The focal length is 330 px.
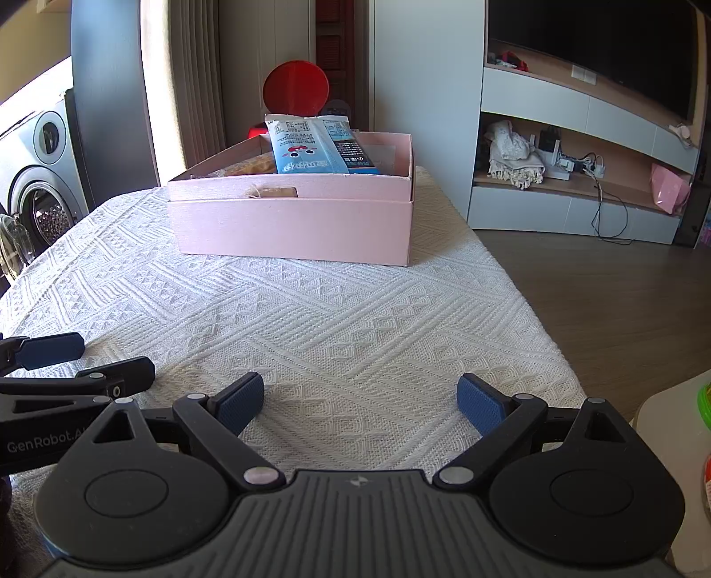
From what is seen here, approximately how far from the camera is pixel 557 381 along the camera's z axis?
147 millimetres

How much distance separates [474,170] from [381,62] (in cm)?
63.6

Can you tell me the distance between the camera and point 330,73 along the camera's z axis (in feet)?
4.032

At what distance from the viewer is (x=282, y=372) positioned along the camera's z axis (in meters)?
0.163

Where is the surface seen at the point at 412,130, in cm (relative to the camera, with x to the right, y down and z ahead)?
(20.8, -66.2, 116.5)

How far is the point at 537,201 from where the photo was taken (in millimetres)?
1360

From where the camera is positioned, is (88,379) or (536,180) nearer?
(88,379)

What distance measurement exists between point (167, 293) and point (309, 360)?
132 mm

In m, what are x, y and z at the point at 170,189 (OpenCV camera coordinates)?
(-0.152, -0.089, 0.226)

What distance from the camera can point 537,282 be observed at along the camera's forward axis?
1.189 meters

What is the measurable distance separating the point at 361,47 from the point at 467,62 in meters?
0.426

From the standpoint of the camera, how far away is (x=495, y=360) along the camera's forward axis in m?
0.167

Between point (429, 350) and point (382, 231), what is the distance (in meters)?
0.092

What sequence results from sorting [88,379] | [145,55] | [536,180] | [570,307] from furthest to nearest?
[536,180], [570,307], [145,55], [88,379]

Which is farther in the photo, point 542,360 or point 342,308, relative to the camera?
point 342,308

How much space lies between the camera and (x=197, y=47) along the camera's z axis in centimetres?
61.2

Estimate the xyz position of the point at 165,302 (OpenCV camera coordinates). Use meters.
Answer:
(-0.139, 0.001, 0.210)

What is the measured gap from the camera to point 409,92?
1068 mm

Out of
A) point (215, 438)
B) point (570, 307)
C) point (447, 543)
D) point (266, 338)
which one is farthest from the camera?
point (570, 307)

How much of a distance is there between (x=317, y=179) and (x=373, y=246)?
0.200 ft

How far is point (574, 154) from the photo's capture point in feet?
4.910

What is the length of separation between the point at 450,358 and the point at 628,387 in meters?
1.062

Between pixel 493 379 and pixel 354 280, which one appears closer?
pixel 493 379
